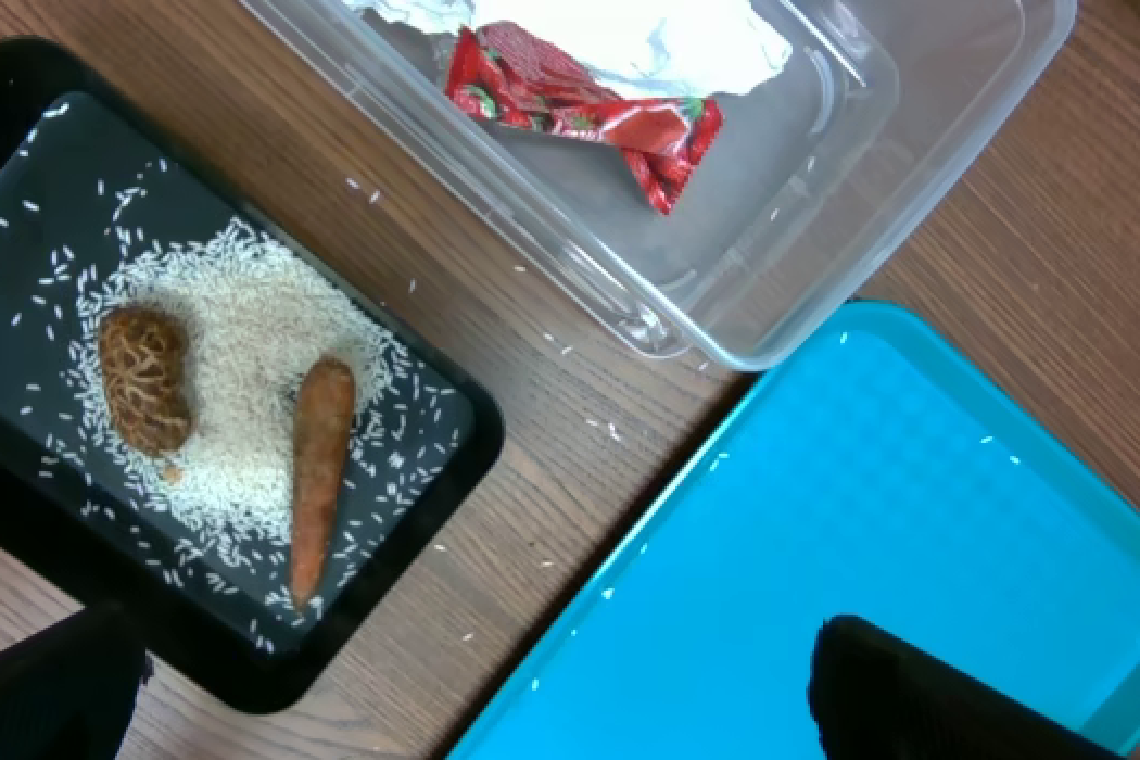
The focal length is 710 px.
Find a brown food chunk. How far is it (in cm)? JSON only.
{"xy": [140, 335], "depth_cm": 30.8}
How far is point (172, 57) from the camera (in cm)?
32.1
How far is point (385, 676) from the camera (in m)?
0.366
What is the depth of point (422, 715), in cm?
37.1
